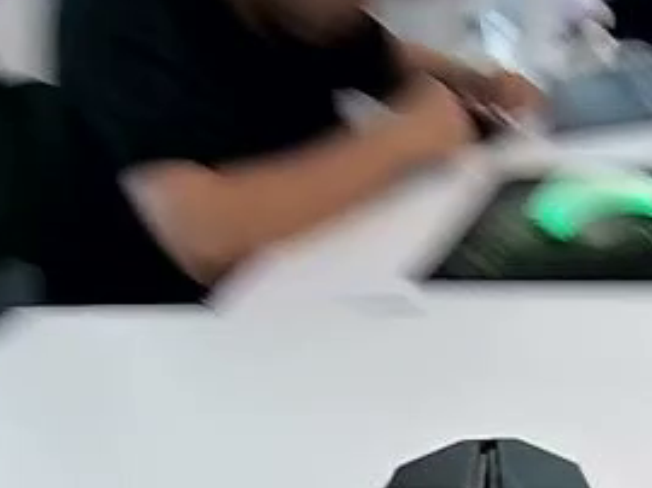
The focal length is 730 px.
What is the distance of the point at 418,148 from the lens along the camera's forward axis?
805 millimetres

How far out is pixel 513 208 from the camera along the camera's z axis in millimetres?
694

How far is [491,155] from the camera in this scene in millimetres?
858

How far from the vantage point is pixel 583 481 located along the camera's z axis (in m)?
0.072

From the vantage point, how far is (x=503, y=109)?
938 millimetres

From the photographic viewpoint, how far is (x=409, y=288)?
58.2cm

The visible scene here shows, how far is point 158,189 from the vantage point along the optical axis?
723 millimetres

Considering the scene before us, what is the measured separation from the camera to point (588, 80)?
1.041 metres
